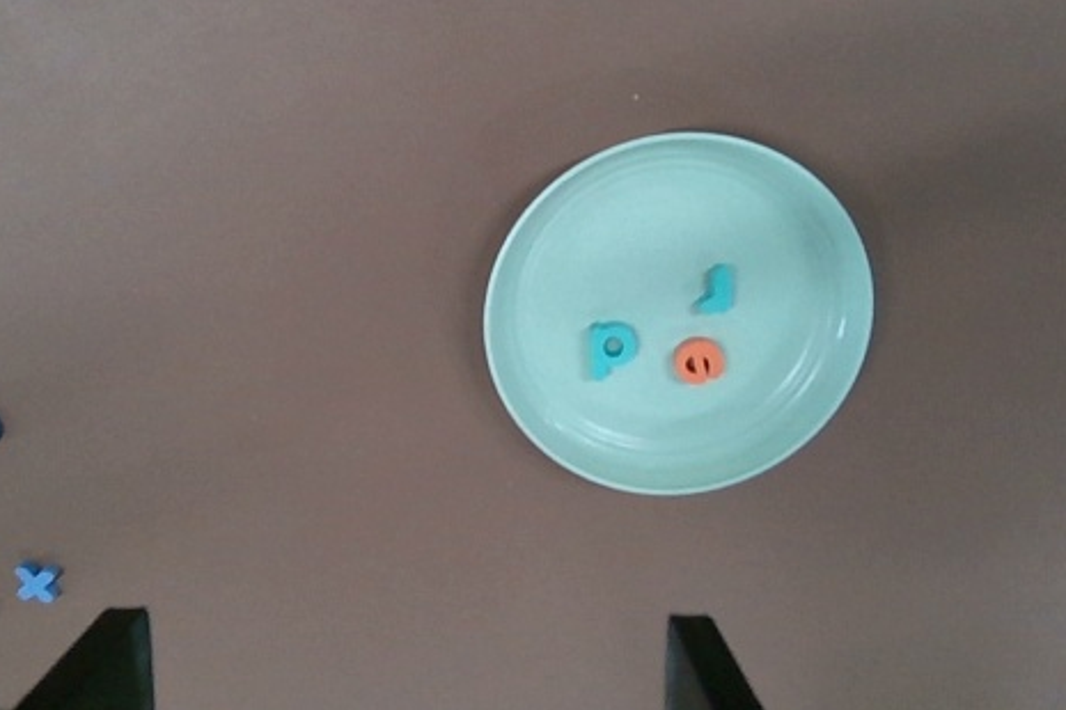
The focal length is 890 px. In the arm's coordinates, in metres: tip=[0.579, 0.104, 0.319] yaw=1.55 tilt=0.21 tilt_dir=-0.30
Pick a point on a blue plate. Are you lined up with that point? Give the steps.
Blue plate: pixel (677, 239)
Where the gripper would land: (483, 237)
Error right in the image ≈ 0.101 m
Error up in the image ≈ 0.000 m
Image right, in the arm's axes = (cos(yaw), sin(yaw)) = (cos(1.55), sin(1.55)) = (0.021, 1.000)
Image up, in the arm's axes = (-sin(yaw), cos(yaw)) = (-1.000, 0.021)
Move = error right × image right + error up × image up = 0.101 × (0.021, 1.000) + 0.000 × (-1.000, 0.021) = (0.002, 0.101) m
Target = tip + move = (0.579, 0.104) + (0.002, 0.101) = (0.581, 0.205) m
Distance to move = √(0.002² + 0.101²) = 0.101 m
Lined up (within 0.02 m)? 0.101 ≥ 0.02, so no
